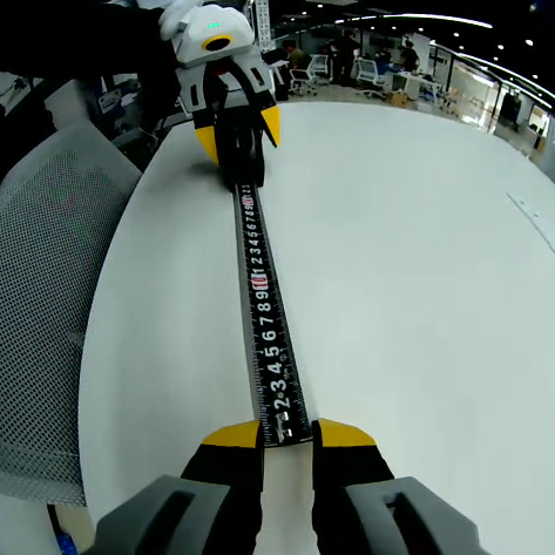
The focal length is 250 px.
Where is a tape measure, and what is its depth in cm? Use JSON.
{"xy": [284, 419], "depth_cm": 11.5}
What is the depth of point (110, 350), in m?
0.15
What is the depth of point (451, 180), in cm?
26.4
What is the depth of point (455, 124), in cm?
44.5
